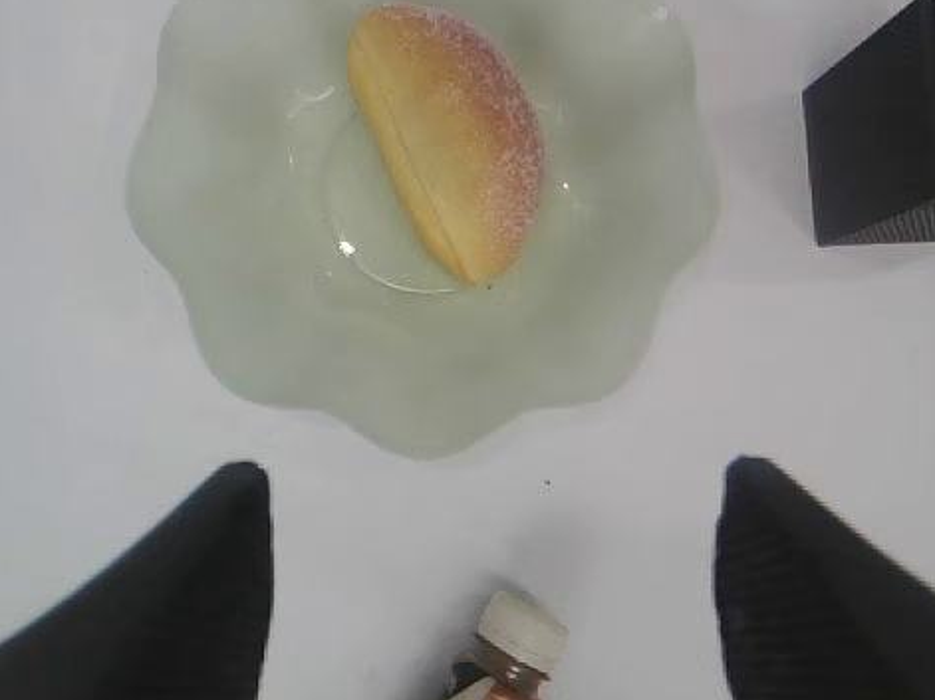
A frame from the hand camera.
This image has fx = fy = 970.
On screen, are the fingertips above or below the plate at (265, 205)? below
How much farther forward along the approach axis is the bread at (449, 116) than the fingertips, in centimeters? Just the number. 25.5
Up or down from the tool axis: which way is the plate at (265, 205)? down
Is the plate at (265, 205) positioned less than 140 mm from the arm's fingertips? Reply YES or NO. NO
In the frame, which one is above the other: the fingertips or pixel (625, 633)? the fingertips
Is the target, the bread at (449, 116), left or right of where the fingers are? left
